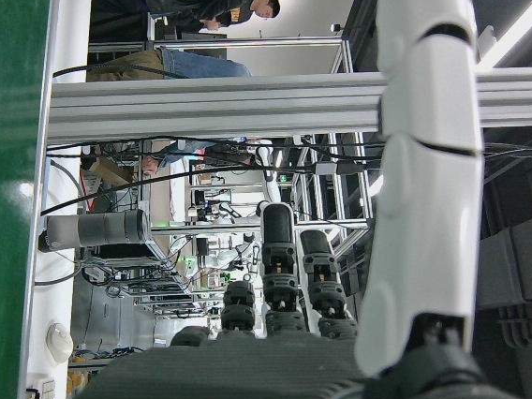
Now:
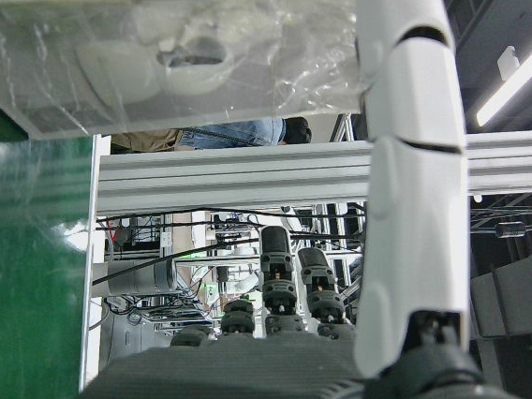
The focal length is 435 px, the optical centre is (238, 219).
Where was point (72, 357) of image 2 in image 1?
[19, 237]
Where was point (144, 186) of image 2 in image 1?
[103, 113]
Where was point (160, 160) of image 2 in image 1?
[119, 88]
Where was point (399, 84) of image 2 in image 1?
moved
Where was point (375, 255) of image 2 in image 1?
on the gripper
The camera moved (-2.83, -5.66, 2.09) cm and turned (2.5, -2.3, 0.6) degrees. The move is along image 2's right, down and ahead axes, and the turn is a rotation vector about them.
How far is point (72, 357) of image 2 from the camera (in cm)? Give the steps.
Same point in image 1: (19, 237)
Lens distortion: small
With the camera's turn undone = (19, 237) rotated by (-2.5, 2.3, -0.6) degrees = (40, 258)
Disparity in y = 258 − 357 = -99 px
Pixels from centre = 258 − 219 = 39 px
Depth = (focal length × move down − pixels from centre × move ahead) / disparity = (435 × (-5.66) − 39 × 2.09) / (-99) = (-2462.1 − 81.51) / (-99) = -2543.61 / (-99) = 25.7 cm
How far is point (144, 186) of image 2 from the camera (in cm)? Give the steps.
Same point in image 1: (103, 113)
Lens distortion: small
With the camera's turn undone = (103, 113) rotated by (-2.5, 2.3, -0.6) degrees = (122, 135)
Disparity in y = 135 − 186 = -51 px
Pixels from centre = 135 − 219 = -84 px
Depth = (focal length × move down − pixels from centre × move ahead) / disparity = (435 × (-5.66) − (-84) × 2.09) / (-51) = (-2462.1 − (-175.56)) / (-51) = -2286.54 / (-51) = 44.8 cm
